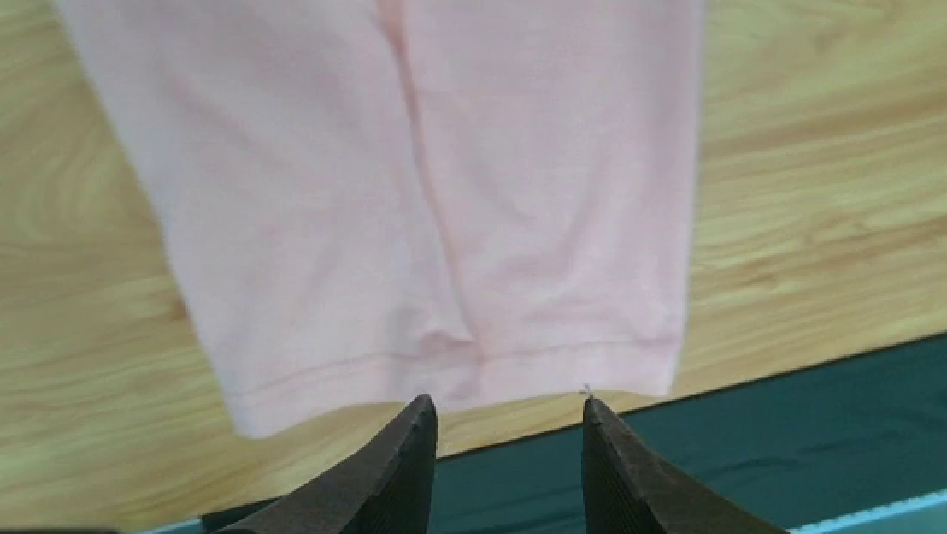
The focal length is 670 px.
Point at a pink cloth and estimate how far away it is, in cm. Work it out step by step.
Position in the image: (407, 127)
Edges: (137, 172), (694, 172)
Span in pixels = 694 - 137 = 557 px
Actual span: about 22.3 cm
Depth = focal length * actual span / span in pixels = 670 * 22.3 / 557 = 26.8 cm
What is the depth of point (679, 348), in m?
0.329
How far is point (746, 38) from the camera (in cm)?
25.6
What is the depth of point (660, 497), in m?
0.090
